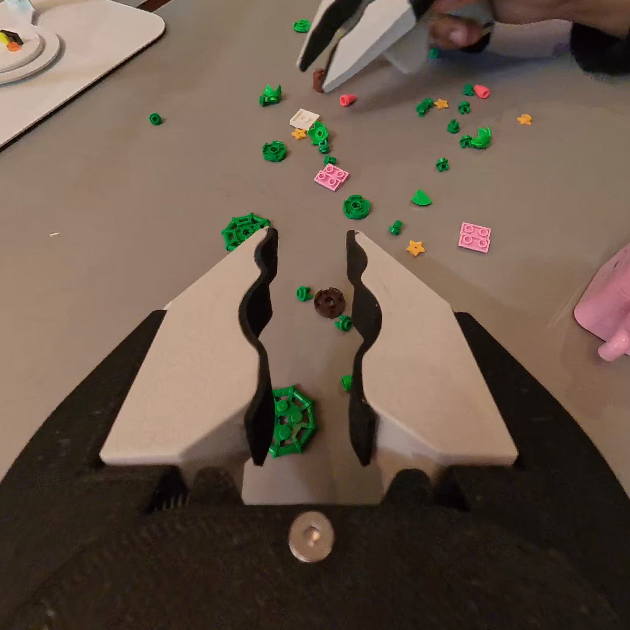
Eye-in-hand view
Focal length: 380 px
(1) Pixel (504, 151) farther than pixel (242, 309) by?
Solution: 152 mm
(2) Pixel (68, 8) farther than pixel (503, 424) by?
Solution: 254 mm
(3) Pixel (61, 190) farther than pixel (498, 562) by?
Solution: 184 mm
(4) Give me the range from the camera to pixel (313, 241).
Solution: 217 mm
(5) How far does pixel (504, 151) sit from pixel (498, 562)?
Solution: 265 mm
